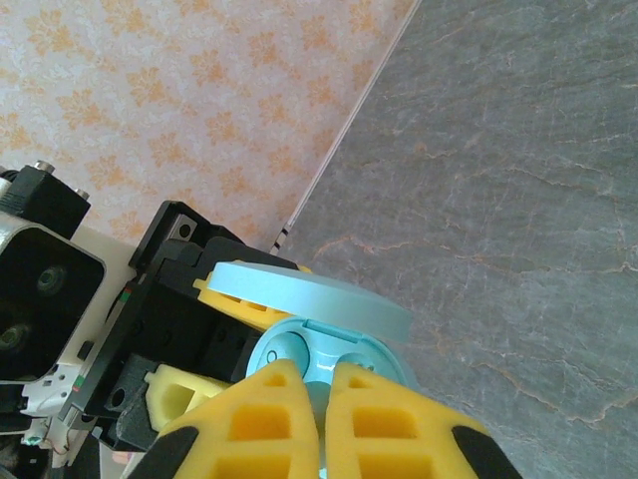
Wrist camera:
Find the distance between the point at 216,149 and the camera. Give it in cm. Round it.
I'd estimate 65 cm.
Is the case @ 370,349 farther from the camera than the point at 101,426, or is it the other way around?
The point at 101,426 lies farther out.
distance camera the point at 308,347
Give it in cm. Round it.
The camera is 12 cm from the point at 308,347.
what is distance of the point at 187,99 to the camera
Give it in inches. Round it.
It's 24 in away.
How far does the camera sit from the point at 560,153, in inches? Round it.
Looks like 15 in.
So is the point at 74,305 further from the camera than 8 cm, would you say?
yes
